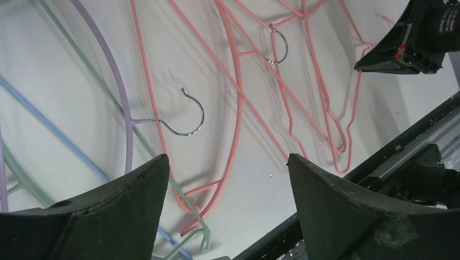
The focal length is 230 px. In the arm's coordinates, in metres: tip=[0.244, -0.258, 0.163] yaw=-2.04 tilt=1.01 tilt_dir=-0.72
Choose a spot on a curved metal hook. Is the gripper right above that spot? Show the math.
Curved metal hook: pixel (176, 132)
Where the gripper would land: (184, 154)
Error right in the picture ≈ -0.010 m
Error up in the picture ≈ 0.027 m
Picture right, in the arm's axes = (cos(yaw), sin(yaw)) = (cos(-2.04), sin(-2.04)) = (-0.452, -0.892)
Picture up, in the arm's axes = (-sin(yaw), cos(yaw)) = (0.892, -0.452)
Move = error right × picture right + error up × picture up = -0.010 × (-0.452, -0.892) + 0.027 × (0.892, -0.452) = (0.029, -0.003) m
Target = tip + move = (0.244, -0.258) + (0.029, -0.003) = (0.273, -0.261) m
Distance to move = √(0.029² + (-0.003)²) = 0.029 m
Lined up (within 0.02 m)? 0.029 ≥ 0.02, so no
